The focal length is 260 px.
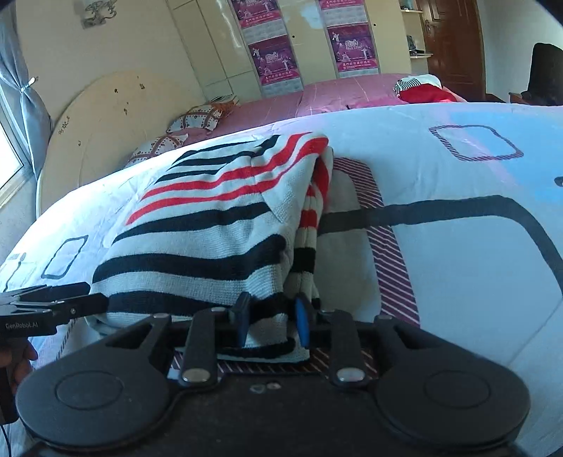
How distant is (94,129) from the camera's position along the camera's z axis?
44.36 inches

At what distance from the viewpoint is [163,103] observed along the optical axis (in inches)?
68.10

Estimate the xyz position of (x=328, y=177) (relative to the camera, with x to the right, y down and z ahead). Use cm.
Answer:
(4.8, -6.3, 24.8)

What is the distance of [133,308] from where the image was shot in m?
0.15

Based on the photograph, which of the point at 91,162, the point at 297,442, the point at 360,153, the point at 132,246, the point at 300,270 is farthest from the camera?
the point at 91,162

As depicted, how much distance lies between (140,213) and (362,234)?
0.21 meters

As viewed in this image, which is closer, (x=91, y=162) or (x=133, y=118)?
(x=91, y=162)

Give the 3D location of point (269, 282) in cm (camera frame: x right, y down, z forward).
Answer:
(-0.5, 2.0, 13.4)

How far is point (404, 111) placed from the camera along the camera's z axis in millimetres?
380

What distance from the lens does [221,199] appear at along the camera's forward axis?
8.70 inches

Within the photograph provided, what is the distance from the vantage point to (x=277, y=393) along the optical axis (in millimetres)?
53

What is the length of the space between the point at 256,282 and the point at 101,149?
1542 mm

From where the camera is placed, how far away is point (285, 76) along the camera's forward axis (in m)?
2.18

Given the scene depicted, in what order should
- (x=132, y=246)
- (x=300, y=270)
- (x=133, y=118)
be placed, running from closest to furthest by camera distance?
(x=300, y=270)
(x=132, y=246)
(x=133, y=118)

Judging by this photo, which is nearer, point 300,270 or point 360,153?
point 300,270

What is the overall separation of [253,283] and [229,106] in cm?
201.5

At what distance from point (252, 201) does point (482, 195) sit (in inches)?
9.04

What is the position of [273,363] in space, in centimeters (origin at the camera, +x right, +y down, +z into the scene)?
(-0.3, 6.5, 13.3)

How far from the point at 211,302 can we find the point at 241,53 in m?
2.66

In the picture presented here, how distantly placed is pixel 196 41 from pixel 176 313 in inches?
110.68

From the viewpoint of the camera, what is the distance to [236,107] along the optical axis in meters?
1.88

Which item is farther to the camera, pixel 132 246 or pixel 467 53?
pixel 467 53

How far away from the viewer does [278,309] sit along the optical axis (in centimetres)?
12.9
